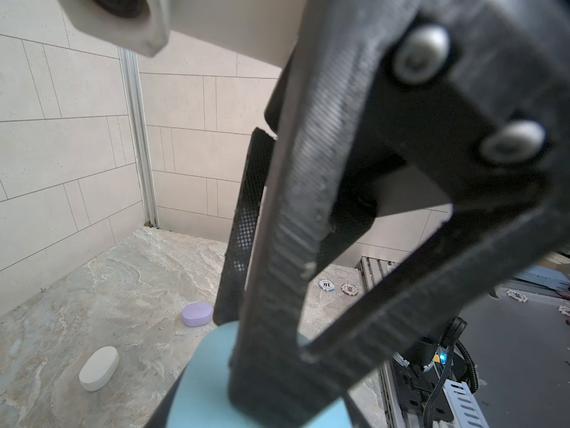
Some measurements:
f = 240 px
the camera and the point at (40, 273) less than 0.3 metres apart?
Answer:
No
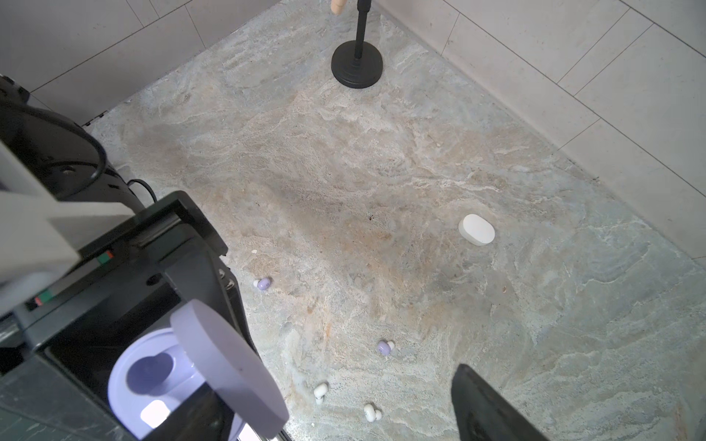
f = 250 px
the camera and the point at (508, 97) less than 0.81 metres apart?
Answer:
Yes
